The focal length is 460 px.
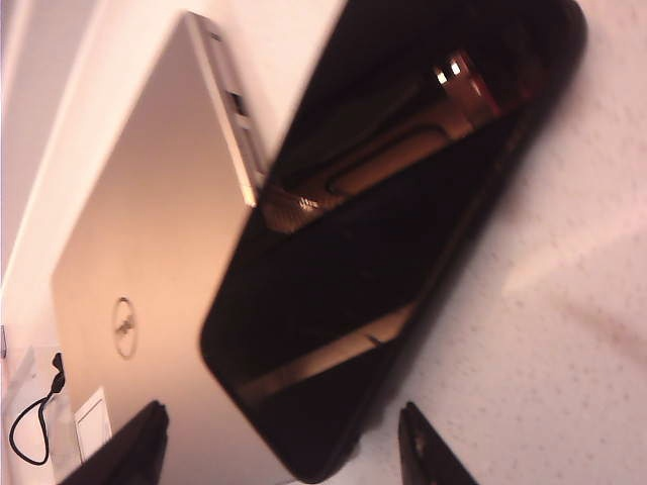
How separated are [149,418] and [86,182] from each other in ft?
1.249

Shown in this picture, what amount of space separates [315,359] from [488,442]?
60mm

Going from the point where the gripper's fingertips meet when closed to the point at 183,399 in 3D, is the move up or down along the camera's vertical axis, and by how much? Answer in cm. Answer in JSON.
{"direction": "down", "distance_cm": 4.5}

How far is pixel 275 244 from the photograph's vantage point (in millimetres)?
175

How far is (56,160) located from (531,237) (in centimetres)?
49.7

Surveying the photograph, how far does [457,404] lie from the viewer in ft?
0.480

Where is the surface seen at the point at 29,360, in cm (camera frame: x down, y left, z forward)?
(15.4, 38.7, 59.6)

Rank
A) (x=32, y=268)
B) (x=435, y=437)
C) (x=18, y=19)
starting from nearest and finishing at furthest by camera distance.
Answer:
(x=435, y=437), (x=18, y=19), (x=32, y=268)

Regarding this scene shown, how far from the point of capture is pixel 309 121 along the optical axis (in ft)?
0.560

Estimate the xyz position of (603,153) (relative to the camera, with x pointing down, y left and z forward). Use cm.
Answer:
(-2.2, -6.9, 11.6)

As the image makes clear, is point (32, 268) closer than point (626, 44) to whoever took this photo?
No

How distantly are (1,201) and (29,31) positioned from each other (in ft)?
0.871

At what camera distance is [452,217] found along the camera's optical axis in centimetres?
13.5

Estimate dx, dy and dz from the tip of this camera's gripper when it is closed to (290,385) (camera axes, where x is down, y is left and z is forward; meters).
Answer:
(0.015, 0.005, 0.071)

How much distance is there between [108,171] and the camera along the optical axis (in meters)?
0.312

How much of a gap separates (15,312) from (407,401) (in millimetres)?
680

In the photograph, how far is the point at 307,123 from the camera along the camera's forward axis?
171 millimetres

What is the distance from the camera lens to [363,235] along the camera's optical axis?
0.156 metres

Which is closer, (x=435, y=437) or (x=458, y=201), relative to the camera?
(x=435, y=437)

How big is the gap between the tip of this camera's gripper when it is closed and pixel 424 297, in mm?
63

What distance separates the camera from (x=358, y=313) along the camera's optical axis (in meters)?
0.153

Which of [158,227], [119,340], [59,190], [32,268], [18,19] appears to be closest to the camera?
[158,227]

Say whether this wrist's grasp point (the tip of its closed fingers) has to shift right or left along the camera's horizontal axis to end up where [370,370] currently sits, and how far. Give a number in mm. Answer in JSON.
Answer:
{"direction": "right", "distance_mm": 22}

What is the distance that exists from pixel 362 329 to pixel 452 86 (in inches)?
3.17

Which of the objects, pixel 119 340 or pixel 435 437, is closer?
pixel 435 437

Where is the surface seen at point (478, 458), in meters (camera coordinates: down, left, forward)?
(0.067, -0.046, 0.142)

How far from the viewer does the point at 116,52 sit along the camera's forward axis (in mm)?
353
